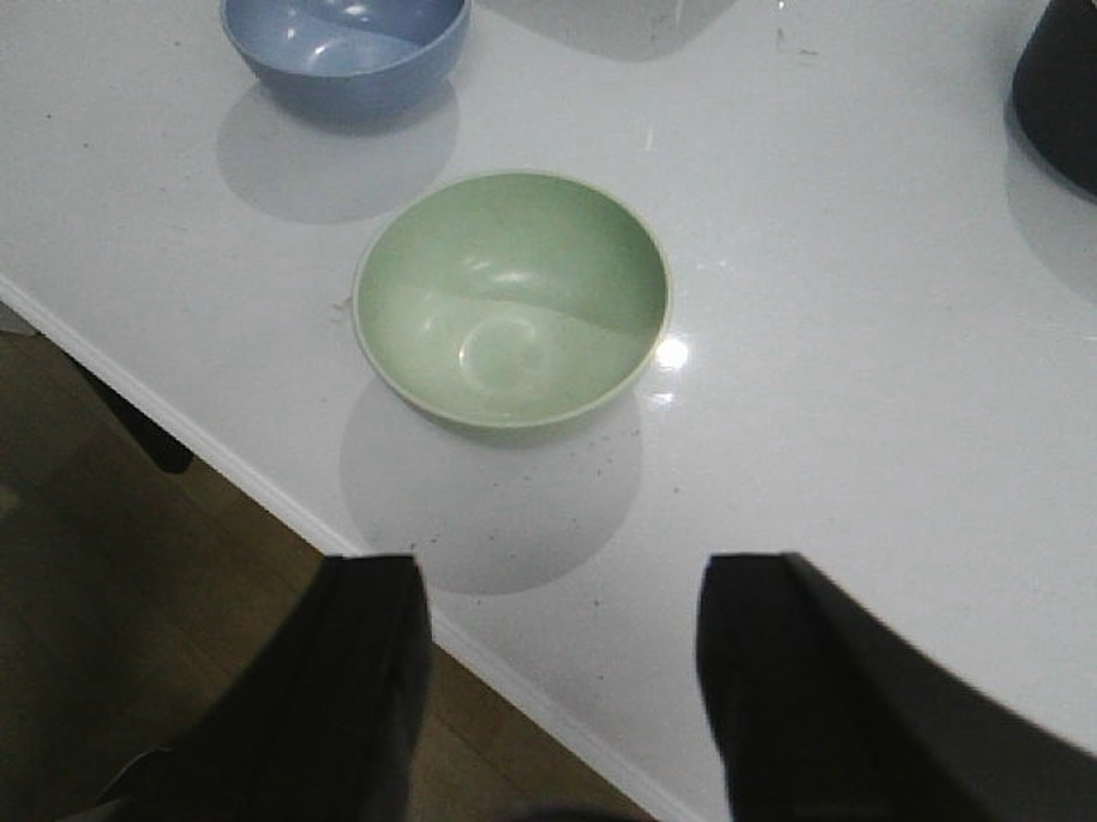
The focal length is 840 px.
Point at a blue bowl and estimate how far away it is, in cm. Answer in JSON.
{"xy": [371, 72], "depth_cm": 42.3}
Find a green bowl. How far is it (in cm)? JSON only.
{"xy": [511, 298], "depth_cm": 40.4}
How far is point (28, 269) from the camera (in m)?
0.435
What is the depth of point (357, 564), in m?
0.107
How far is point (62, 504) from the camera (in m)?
1.175
